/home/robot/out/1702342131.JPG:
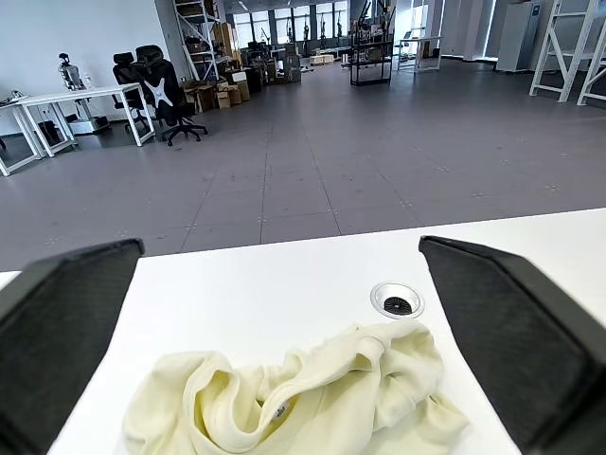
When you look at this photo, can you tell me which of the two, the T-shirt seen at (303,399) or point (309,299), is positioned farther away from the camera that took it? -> point (309,299)
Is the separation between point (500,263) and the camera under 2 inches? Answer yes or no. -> no
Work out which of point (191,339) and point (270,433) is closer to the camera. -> point (270,433)
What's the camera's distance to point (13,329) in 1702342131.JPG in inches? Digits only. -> 1.9
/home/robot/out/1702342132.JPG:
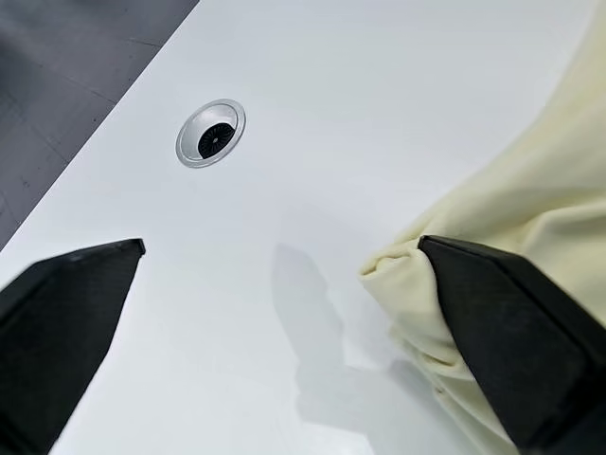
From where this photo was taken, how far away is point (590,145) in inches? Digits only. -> 4.3
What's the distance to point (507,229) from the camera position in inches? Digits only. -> 4.2
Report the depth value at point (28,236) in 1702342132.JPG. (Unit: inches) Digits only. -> 11.0
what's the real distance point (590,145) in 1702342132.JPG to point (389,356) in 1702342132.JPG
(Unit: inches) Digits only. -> 4.5
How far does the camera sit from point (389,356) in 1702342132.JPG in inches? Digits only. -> 4.9
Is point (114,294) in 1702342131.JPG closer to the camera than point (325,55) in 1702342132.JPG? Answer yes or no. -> yes
